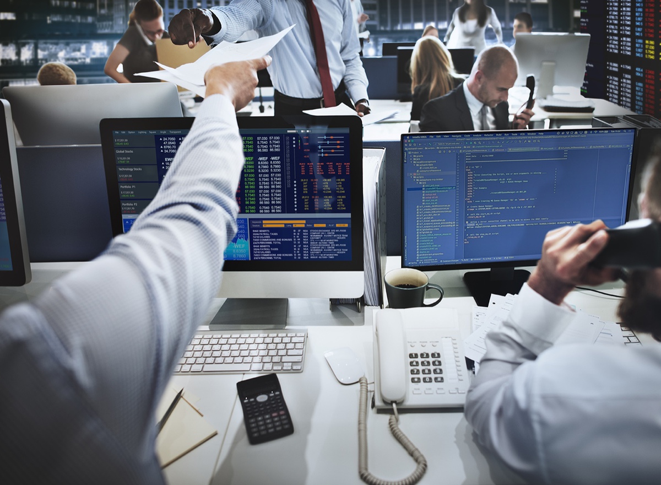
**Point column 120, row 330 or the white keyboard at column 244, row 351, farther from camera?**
the white keyboard at column 244, row 351

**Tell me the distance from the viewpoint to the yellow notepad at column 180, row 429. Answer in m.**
about 1.42 metres

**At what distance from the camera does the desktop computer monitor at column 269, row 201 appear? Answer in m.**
about 1.67 metres

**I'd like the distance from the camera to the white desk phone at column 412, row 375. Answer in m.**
about 1.51 metres

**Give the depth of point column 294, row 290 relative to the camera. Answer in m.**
about 1.71 metres

